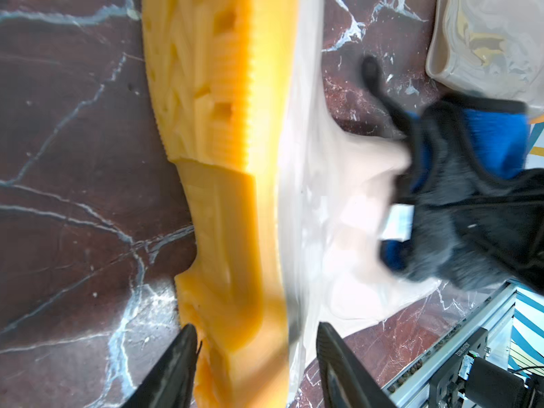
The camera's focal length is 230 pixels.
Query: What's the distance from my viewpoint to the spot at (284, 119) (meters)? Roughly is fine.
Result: The spot at (284, 119) is at a depth of 0.06 m.
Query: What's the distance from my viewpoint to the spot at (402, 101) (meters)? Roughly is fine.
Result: The spot at (402, 101) is at a depth of 0.23 m.
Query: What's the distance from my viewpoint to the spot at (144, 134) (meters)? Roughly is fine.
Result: The spot at (144, 134) is at a depth of 0.11 m.
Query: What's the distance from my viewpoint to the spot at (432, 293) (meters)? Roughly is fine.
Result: The spot at (432, 293) is at a depth of 0.32 m.
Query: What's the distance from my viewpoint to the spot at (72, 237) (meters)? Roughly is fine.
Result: The spot at (72, 237) is at a depth of 0.10 m.
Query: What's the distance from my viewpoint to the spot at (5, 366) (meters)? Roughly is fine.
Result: The spot at (5, 366) is at a depth of 0.09 m.
